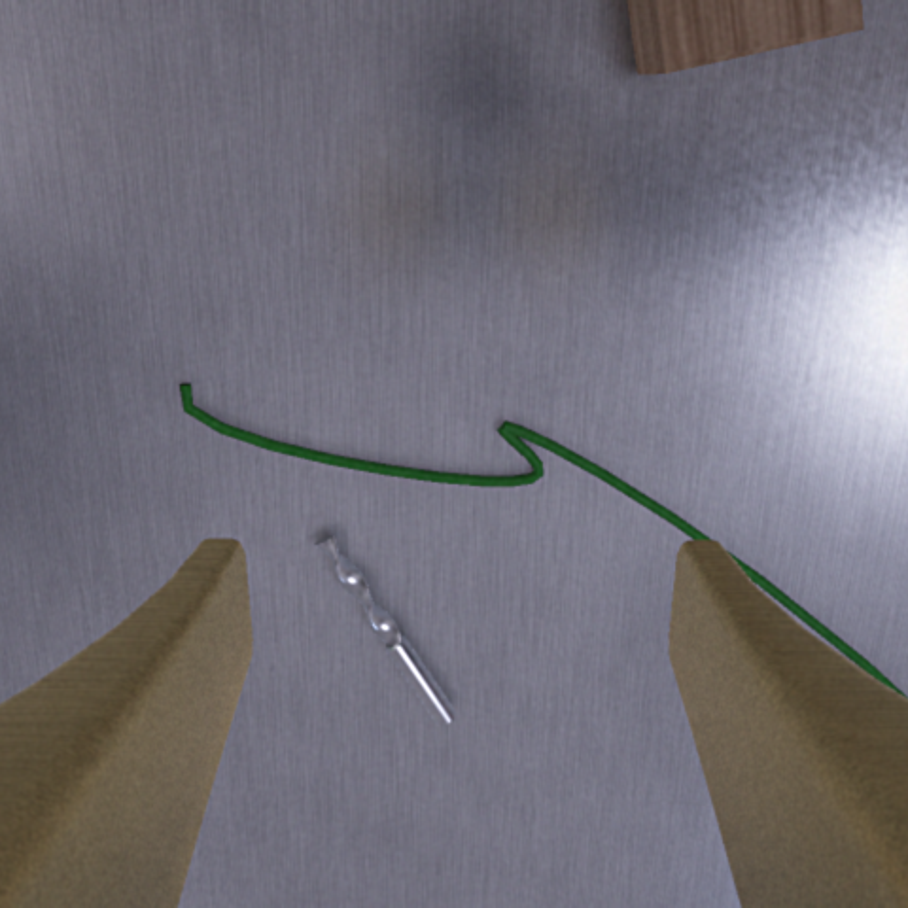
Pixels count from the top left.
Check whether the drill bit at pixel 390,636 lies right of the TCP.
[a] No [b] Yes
a
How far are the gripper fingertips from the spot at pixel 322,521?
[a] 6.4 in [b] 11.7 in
a
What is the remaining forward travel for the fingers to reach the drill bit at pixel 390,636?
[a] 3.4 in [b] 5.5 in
b
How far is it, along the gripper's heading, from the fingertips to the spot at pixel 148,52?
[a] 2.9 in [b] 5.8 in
b
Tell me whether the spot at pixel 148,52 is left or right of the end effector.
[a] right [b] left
b
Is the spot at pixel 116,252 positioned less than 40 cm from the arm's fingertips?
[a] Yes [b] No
a
